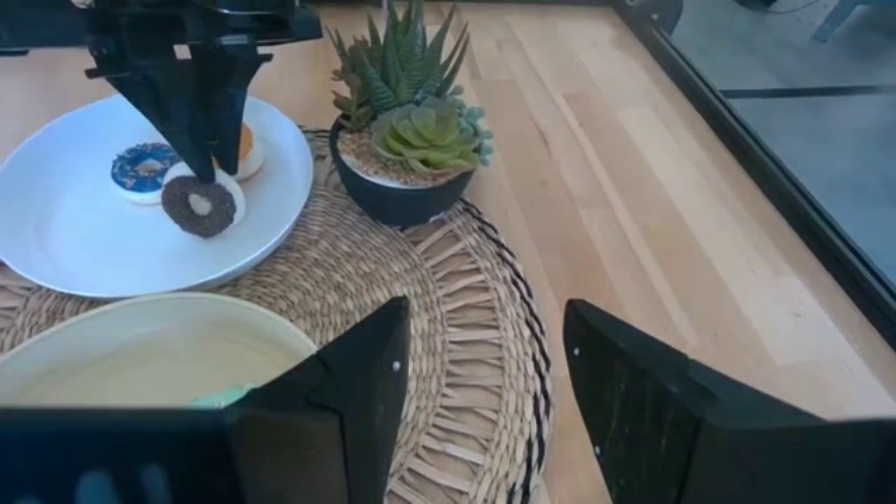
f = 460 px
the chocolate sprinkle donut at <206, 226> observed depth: 298 mm.
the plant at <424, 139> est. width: 67 mm.
